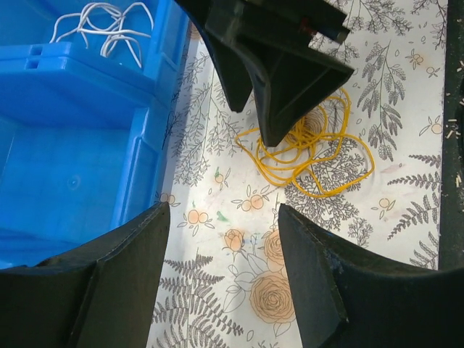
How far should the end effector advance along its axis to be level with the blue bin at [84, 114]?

13.7cm.

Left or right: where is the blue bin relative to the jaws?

For the blue bin, it's left.

